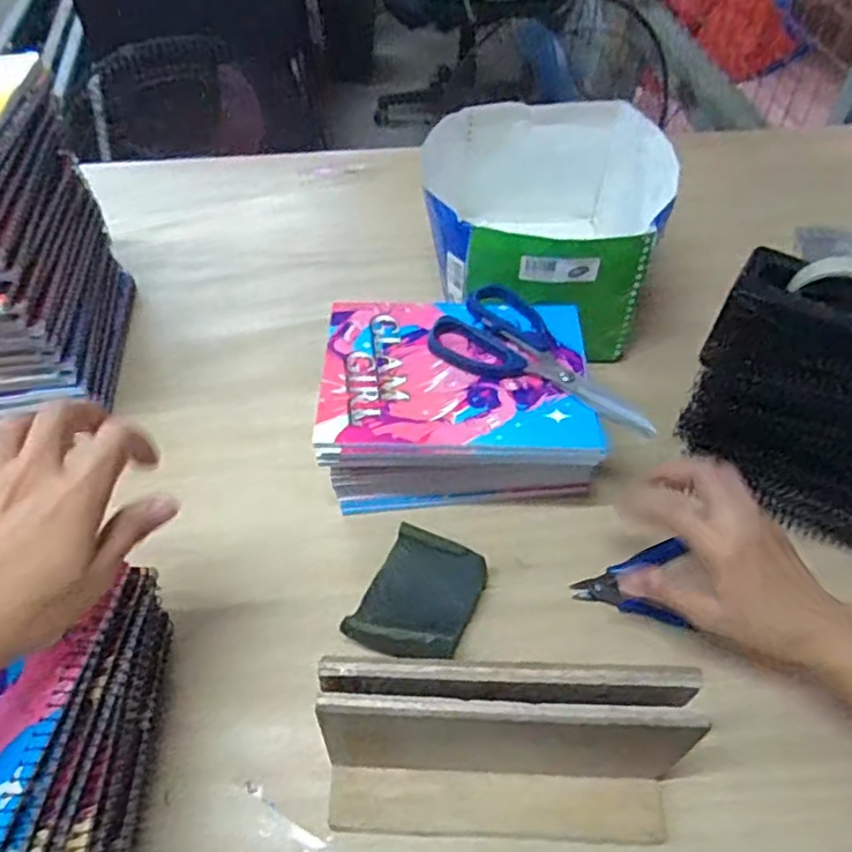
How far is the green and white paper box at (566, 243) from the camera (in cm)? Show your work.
Edge pixels: (600, 100), (600, 363)
Actual size ≈ 25.4 cm
Apparent size = 363 - 100 = 263 px
Focal length ≈ 670 px
Depth = focal length * actual size / apparent size = 670 * 25.4 / 263 = 64.7 cm
